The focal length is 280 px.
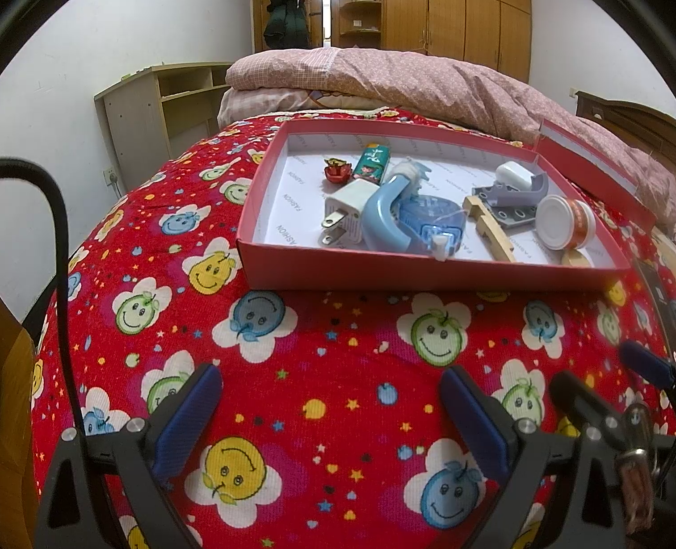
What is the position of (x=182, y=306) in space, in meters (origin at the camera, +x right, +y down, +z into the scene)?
(-0.082, 0.016, 0.127)

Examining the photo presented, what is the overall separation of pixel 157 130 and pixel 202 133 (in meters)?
0.91

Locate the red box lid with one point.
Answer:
(596, 164)

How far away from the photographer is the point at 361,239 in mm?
153

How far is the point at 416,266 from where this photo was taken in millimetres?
116

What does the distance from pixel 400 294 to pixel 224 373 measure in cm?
9.3

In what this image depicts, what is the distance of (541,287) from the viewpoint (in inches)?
5.22

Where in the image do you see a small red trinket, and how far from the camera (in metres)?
(337, 170), 0.194 metres

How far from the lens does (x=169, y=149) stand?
0.99 meters

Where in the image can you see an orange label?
(562, 222)

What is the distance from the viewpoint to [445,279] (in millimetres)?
126

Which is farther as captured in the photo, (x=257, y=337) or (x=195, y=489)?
(x=257, y=337)

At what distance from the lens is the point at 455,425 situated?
0.286 feet

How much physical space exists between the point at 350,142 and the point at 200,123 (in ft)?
6.47

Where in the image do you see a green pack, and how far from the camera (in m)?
(372, 164), 0.204 m

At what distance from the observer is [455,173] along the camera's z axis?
0.23m

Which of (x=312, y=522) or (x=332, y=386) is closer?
(x=312, y=522)

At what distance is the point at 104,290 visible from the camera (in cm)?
12.8

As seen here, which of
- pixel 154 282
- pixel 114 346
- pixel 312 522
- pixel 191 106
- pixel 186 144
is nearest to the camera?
pixel 312 522

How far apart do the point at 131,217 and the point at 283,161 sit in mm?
137

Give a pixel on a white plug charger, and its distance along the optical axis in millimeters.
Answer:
[343, 213], 145 millimeters

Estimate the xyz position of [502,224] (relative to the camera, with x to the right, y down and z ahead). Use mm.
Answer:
(120, -38, 173)

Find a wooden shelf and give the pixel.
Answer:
(162,115)
